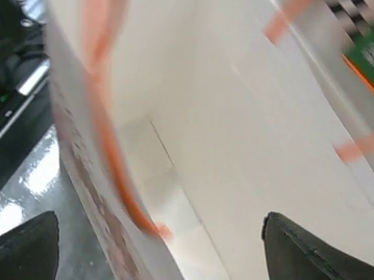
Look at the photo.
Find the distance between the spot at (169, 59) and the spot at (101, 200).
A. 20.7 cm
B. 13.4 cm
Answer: B.
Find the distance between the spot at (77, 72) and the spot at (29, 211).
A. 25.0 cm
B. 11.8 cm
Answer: A.
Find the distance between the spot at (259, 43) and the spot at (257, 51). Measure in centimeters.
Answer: 0.5 cm
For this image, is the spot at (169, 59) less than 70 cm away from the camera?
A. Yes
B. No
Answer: A.
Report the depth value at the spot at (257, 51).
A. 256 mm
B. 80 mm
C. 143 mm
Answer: A.
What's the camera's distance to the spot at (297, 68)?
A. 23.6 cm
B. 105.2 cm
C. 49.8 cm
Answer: A.
